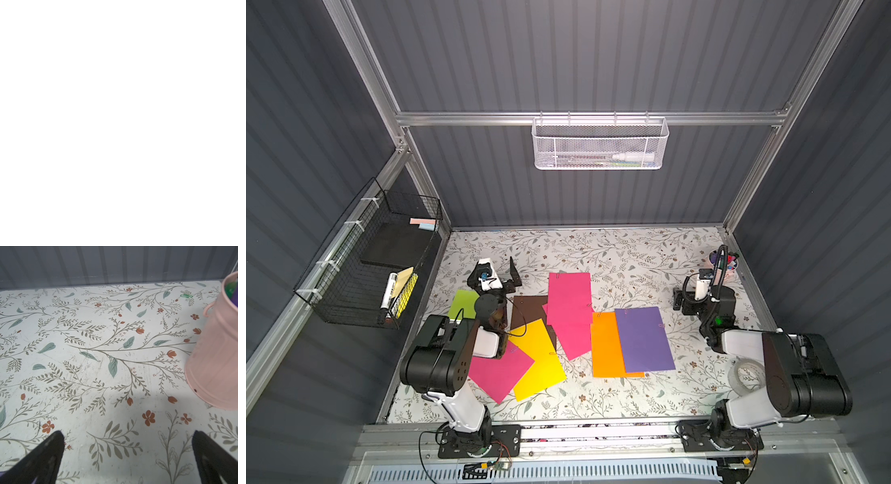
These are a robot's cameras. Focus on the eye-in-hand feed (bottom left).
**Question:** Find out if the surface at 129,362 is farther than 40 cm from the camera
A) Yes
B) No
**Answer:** B

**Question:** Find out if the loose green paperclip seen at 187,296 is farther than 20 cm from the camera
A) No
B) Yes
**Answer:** B

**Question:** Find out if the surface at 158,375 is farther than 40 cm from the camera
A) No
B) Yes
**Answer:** A

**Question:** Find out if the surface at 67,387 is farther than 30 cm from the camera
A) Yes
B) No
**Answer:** B

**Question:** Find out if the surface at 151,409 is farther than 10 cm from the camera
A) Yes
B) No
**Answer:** A

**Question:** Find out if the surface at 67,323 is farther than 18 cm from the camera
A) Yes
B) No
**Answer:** A

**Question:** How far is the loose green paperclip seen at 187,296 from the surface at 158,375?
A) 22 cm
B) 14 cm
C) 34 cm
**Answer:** A

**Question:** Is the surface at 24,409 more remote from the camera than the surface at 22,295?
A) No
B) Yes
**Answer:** A

